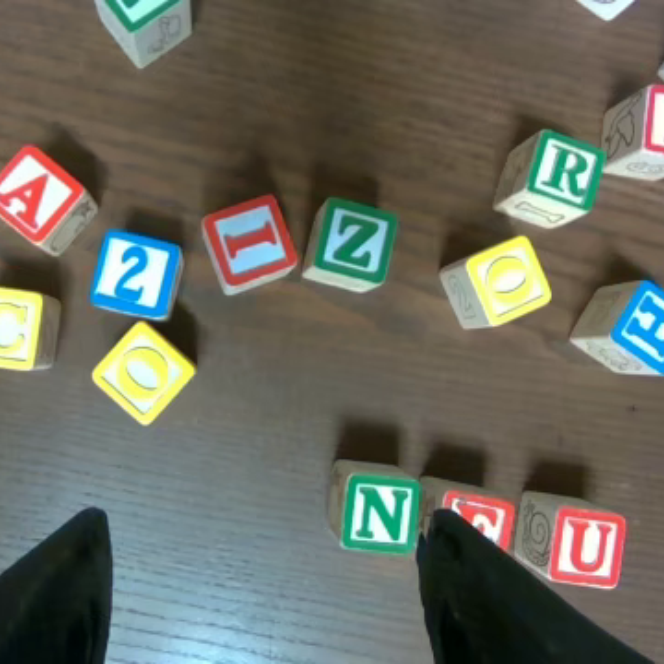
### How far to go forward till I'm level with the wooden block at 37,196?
About 158 mm.

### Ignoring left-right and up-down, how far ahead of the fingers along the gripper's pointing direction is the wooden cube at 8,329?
About 133 mm.

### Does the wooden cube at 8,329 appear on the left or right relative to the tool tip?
Left.

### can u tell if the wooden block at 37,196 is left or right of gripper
Left.

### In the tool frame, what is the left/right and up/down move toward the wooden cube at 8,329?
Left: 95 mm and down: 26 mm.

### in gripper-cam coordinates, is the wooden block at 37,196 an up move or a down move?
Up.

